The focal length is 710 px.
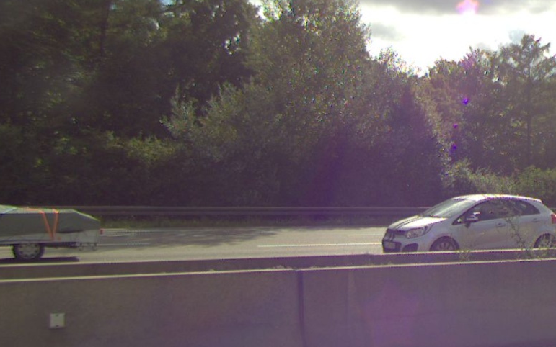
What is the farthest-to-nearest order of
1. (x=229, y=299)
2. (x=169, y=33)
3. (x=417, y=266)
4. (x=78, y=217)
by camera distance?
(x=169, y=33) → (x=78, y=217) → (x=417, y=266) → (x=229, y=299)

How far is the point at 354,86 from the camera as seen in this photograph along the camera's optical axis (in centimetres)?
3831

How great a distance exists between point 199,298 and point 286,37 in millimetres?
27875

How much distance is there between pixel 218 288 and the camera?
233 inches

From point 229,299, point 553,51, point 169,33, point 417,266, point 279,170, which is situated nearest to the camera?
point 229,299

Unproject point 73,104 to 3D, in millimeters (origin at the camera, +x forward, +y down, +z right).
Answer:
(42208, -3558, -10668)

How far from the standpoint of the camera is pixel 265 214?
30364 millimetres

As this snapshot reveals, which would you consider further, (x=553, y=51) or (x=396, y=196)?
(x=553, y=51)

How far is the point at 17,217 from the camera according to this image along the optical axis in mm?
15305

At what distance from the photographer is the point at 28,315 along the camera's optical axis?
5394mm

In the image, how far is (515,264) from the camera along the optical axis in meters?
6.76

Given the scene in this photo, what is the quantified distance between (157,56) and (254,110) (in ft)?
36.4

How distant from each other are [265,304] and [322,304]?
0.49 m

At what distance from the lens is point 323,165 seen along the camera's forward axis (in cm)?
3655

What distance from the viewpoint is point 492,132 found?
6432cm

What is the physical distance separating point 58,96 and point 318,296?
39798 millimetres

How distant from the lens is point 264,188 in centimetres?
3509

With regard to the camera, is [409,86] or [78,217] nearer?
[78,217]

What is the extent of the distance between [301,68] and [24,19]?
16.0 meters

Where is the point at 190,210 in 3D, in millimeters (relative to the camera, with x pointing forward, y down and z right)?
(34346, 1663, -3803)

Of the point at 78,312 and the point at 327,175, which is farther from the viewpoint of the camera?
the point at 327,175

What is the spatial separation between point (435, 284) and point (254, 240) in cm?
1314

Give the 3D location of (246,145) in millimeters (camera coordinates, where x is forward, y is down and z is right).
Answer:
(34125, -1241, -1316)
